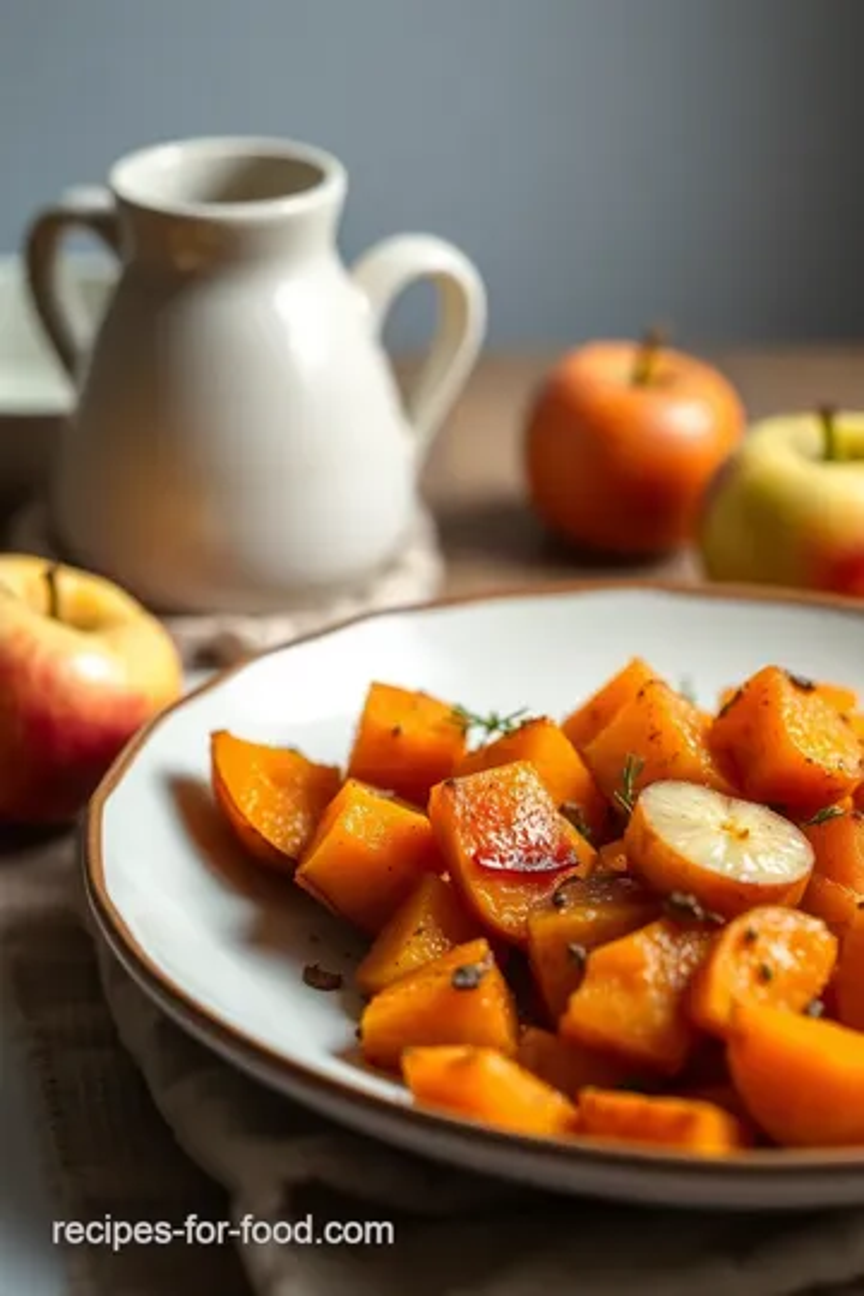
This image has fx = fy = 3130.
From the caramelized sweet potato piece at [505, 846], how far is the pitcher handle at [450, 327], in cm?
30.8 centimetres.
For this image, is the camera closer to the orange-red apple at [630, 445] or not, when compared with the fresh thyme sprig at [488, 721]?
No.
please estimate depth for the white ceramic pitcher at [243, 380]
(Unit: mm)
944 millimetres.
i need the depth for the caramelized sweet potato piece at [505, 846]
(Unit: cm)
75.3 centimetres.
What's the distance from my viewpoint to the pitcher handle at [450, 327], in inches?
40.2 inches.
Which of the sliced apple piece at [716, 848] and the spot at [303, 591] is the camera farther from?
The spot at [303, 591].
